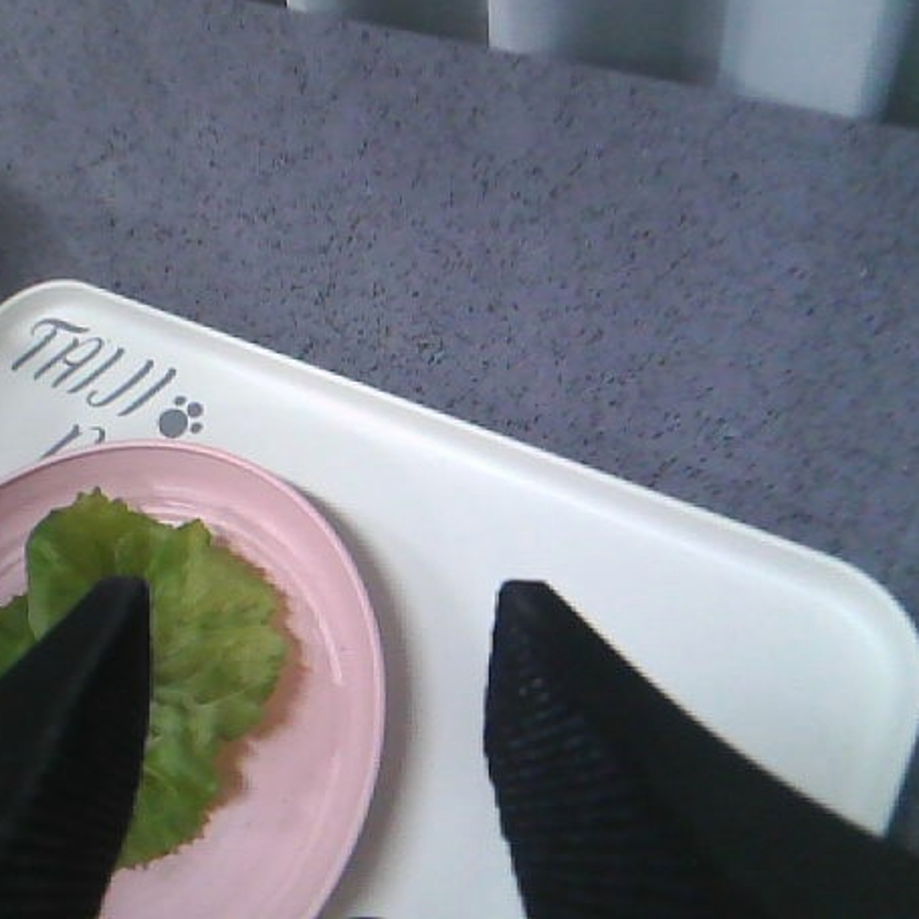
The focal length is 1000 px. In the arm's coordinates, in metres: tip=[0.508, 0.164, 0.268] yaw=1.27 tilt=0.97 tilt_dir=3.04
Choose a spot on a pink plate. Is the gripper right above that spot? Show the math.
Pink plate: pixel (269, 857)
Spot straight below the gripper: (502, 890)
Gap right in the picture ≈ -0.069 m
Gap up in the picture ≈ 0.010 m
Picture right, in the arm's axes = (cos(yaw), sin(yaw)) = (cos(1.27), sin(1.27)) = (0.296, 0.955)
Picture up, in the arm's axes = (-sin(yaw), cos(yaw)) = (-0.955, 0.296)
Move = gap right * picture right + gap up * picture up = -0.069 * (0.296, 0.955) + 0.010 * (-0.955, 0.296) = (-0.030, -0.063) m
New position = tip + move = (0.508, 0.164) + (-0.030, -0.063) = (0.478, 0.101) m
Distance to move = sqrt((-0.030)^2 + (-0.063)^2) = 0.070 m
Lined up (within 0.02 m)? 0.070 >= 0.02, so no
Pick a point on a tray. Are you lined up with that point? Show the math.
Tray: pixel (772, 637)
Spot straight below the gripper: (502, 890)
Gap right in the picture ≈ 0.087 m
Gap up in the picture ≈ 0.068 m
Picture right, in the arm's axes = (cos(yaw), sin(yaw)) = (cos(1.27), sin(1.27)) = (0.296, 0.955)
Picture up, in the arm's axes = (-sin(yaw), cos(yaw)) = (-0.955, 0.296)
Move = gap right * picture right + gap up * picture up = 0.087 * (0.296, 0.955) + 0.068 * (-0.955, 0.296) = (-0.039, 0.103) m
New position = tip + move = (0.508, 0.164) + (-0.039, 0.103) = (0.469, 0.267) m
Distance to move = sqrt((-0.039)^2 + 0.103^2) = 0.110 m
Lined up (within 0.02 m)? 0.110 >= 0.02, so no
